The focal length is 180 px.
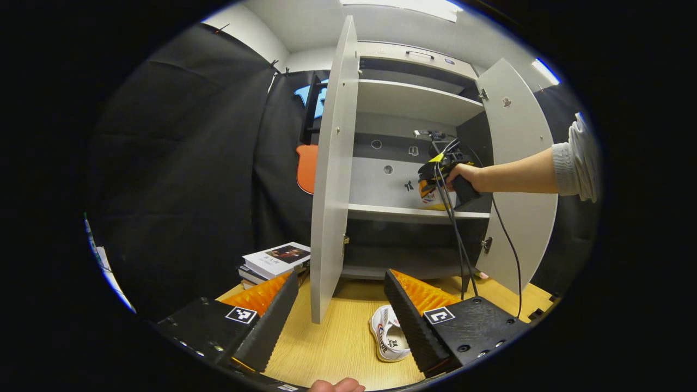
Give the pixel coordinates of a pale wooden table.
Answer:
(331, 349)

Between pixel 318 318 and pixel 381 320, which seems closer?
pixel 318 318

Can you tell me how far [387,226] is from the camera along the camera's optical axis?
71.8cm

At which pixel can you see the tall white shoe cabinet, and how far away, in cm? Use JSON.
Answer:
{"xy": [408, 104], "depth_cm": 55.8}

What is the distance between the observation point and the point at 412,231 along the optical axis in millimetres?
716

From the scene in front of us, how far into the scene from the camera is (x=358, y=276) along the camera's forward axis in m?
0.44

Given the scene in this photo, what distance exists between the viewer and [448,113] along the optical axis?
55.6 centimetres

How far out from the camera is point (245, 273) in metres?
0.44

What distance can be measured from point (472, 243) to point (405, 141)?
552mm

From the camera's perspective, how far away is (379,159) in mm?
694

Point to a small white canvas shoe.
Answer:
(387, 340)

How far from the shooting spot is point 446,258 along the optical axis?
552 millimetres

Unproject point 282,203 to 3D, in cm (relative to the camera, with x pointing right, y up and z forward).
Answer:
(-32.4, -3.2, 83.1)

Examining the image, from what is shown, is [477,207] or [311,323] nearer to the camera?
[311,323]

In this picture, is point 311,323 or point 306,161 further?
point 306,161

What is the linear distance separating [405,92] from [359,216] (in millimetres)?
580

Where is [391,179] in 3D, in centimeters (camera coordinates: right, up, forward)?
(18.2, 8.6, 70.4)

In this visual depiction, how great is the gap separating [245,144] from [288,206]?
43.8cm

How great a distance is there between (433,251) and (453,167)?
43.5 cm

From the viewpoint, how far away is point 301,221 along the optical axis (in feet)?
2.77
